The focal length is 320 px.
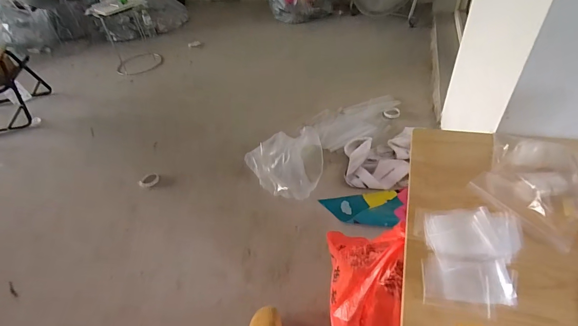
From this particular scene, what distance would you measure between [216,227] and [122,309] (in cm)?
42.0

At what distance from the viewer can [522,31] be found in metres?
1.075

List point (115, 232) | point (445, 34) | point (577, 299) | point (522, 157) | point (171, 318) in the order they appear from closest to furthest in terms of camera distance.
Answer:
point (577, 299), point (522, 157), point (171, 318), point (115, 232), point (445, 34)

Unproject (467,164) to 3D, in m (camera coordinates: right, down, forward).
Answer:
(0.404, 0.004, 0.724)

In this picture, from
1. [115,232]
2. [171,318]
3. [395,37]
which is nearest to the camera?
[171,318]

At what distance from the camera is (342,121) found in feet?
5.827

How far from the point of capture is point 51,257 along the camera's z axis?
127.1 cm

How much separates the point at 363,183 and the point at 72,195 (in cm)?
126.9

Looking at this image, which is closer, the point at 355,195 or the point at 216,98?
the point at 355,195

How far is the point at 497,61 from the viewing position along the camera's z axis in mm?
1187

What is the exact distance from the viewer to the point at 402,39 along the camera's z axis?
2565mm

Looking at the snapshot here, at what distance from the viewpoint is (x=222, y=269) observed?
1.147 m

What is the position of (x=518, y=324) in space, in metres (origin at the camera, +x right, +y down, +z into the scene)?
(0.340, 0.239, 0.475)

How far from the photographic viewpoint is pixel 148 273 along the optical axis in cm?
120.4

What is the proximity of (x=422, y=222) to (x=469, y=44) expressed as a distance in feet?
3.447

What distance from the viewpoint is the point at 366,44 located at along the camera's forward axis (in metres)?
2.695

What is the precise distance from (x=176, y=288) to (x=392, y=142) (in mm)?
1116

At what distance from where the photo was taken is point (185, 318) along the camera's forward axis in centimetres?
106.6

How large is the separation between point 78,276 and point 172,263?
0.389 metres

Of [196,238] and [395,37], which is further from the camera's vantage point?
[395,37]

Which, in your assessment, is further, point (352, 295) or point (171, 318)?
point (171, 318)

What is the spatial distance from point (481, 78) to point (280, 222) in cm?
100.1

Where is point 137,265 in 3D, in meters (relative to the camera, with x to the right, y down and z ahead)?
(-0.583, 0.395, 1.236)
